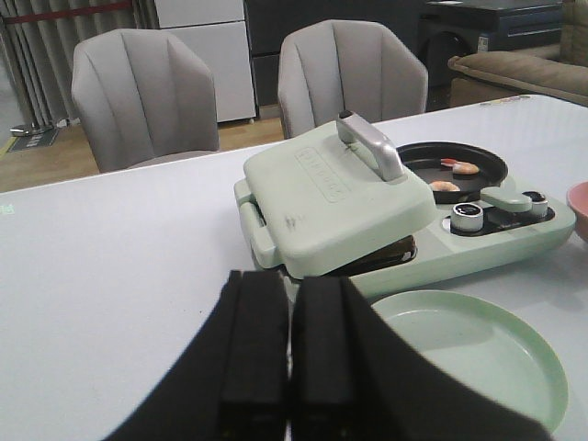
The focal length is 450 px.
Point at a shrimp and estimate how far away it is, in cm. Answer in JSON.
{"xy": [460, 167], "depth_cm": 64.0}
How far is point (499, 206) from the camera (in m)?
0.49
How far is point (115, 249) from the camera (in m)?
0.64
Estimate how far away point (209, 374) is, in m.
0.07
